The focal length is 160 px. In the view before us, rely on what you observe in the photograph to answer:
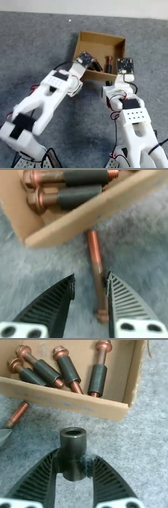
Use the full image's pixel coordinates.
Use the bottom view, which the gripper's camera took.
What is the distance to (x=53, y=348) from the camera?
20.5cm

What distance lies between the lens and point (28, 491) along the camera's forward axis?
0.257ft

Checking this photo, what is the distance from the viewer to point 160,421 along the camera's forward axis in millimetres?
179

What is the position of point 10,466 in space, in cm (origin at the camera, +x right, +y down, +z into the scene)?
(-8.4, 4.9, 18.2)

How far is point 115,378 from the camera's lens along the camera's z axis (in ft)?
0.621

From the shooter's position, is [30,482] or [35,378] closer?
[30,482]

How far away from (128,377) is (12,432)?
15.2 centimetres

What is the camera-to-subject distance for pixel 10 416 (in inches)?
7.63

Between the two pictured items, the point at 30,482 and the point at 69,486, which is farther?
the point at 69,486

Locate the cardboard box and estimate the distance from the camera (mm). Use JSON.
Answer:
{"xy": [58, 402], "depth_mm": 165}

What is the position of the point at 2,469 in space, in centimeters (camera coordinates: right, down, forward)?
(-9.3, 5.2, 18.1)

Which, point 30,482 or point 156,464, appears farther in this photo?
point 156,464

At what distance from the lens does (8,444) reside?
0.187m

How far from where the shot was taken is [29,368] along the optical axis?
18.8cm

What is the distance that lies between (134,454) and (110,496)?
0.104 metres

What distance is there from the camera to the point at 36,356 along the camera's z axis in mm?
203

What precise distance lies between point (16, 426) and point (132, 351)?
0.168 metres

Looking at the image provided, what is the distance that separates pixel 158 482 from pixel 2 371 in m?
0.216

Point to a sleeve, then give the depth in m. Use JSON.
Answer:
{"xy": [72, 445], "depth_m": 0.097}
